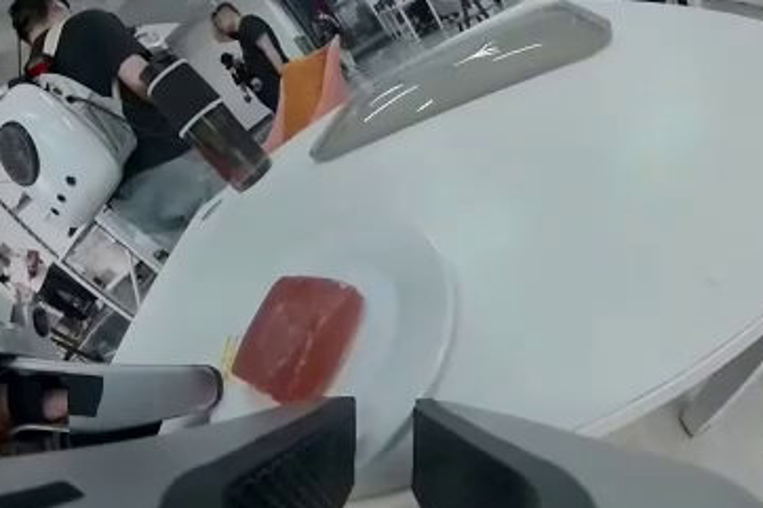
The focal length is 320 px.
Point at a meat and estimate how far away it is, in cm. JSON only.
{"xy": [296, 336], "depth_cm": 14.0}
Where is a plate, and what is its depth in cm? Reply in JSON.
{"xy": [409, 298], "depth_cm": 15.3}
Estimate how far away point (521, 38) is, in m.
0.336
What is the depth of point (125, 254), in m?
1.579
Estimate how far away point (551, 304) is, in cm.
11.9
